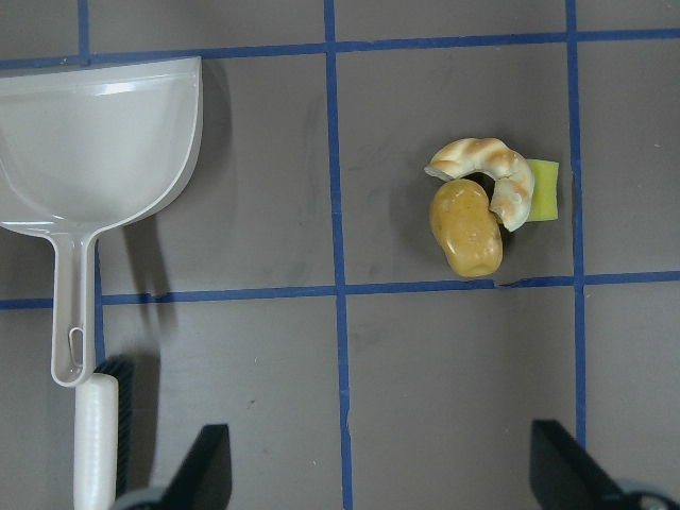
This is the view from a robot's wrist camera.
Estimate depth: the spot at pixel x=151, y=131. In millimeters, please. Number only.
483
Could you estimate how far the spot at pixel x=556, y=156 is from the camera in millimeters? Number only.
485
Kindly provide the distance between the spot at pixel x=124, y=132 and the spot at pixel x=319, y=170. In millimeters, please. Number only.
195
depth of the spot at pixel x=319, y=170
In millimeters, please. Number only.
488
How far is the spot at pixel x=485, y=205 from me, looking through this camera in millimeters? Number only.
441
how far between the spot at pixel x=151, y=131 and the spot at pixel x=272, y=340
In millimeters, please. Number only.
238
